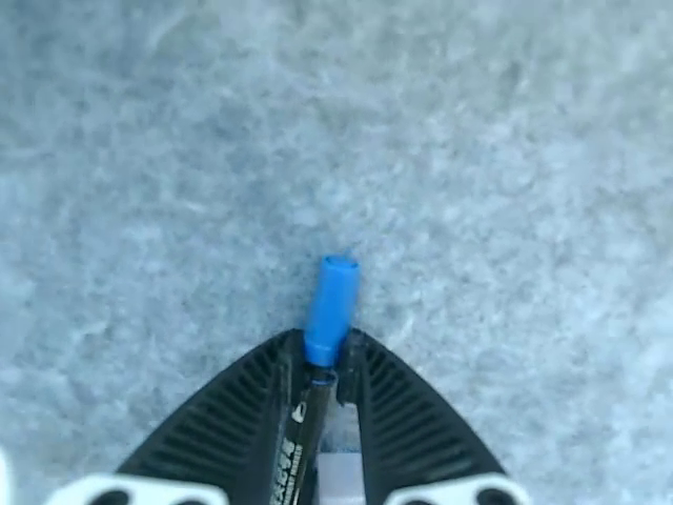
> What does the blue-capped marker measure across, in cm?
1.0
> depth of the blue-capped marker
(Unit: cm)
11.0
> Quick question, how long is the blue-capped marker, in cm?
2.7
